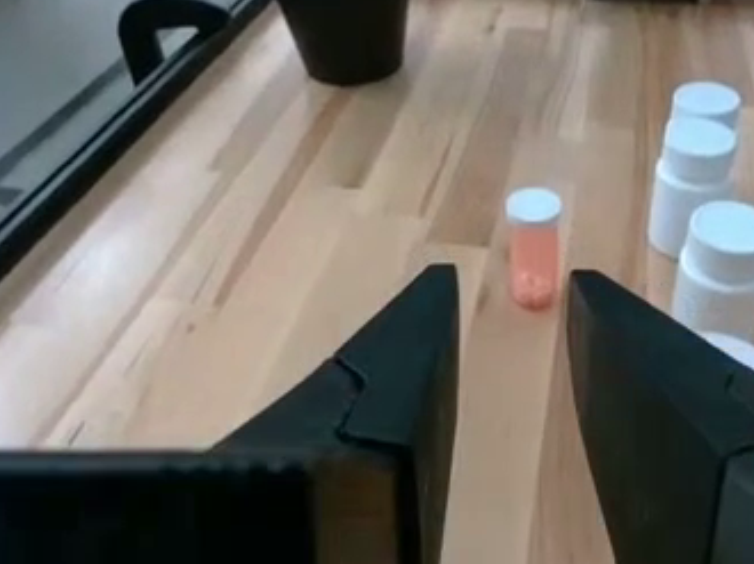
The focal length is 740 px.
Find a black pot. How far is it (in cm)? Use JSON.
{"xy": [346, 5], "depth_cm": 53.7}
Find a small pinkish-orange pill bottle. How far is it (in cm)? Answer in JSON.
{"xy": [533, 206], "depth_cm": 35.4}
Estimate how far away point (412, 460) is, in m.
0.066
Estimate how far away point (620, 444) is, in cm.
7.9
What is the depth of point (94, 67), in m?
2.519
